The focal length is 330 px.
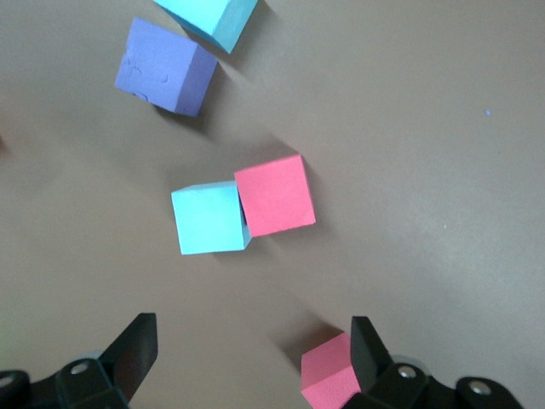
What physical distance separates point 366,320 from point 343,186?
0.210m

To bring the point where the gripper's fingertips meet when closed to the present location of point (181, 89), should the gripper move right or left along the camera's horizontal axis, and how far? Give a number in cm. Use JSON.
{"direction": "left", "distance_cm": 6.9}

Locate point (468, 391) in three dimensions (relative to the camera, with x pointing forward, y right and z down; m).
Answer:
(0.094, 0.056, 0.053)

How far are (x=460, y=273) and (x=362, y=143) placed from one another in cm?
17.2

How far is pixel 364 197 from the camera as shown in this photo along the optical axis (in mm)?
339

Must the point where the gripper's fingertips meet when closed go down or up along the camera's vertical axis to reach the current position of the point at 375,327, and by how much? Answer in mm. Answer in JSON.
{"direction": "down", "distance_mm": 70}

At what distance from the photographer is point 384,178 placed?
13.10 inches

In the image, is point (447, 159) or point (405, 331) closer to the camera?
point (447, 159)

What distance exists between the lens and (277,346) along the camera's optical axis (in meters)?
0.382

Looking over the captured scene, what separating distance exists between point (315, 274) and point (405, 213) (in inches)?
4.50

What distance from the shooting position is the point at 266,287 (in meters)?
0.369

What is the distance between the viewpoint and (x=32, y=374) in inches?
16.70

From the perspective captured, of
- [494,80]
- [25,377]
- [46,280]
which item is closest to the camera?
[25,377]

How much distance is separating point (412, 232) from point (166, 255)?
26.9 centimetres

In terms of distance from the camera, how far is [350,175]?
33.6 cm

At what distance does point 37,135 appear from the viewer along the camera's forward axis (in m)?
0.362

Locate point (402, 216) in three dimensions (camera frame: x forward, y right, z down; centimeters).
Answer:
(33.8, 13.1, 0.8)

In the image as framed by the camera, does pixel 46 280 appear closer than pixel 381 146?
No

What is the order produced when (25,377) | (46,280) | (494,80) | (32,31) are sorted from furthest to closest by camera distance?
(46,280) → (32,31) → (494,80) → (25,377)

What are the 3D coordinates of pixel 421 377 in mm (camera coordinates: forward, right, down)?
(102, 46, 53)

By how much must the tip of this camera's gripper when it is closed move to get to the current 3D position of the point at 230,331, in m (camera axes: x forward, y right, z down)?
(0.219, -0.042, 0.081)

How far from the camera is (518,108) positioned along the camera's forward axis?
30.8 centimetres

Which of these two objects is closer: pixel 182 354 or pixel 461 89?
pixel 461 89

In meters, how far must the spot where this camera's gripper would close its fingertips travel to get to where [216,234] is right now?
0.147

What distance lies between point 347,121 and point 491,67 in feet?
0.457

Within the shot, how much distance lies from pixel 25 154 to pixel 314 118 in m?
0.323

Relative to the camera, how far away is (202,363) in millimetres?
396
